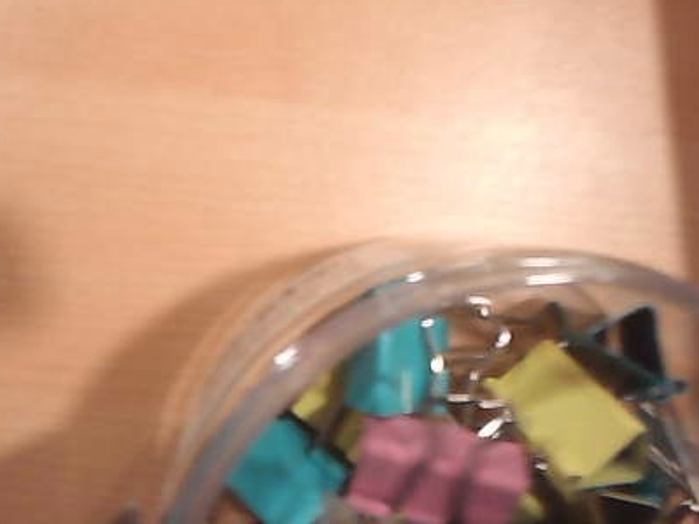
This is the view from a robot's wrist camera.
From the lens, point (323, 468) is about 131 mm away.
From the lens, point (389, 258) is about 156 mm away.
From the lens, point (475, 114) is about 159 mm away.
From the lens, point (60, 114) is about 148 mm away.
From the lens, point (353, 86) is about 155 mm away.
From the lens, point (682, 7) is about 163 mm away.
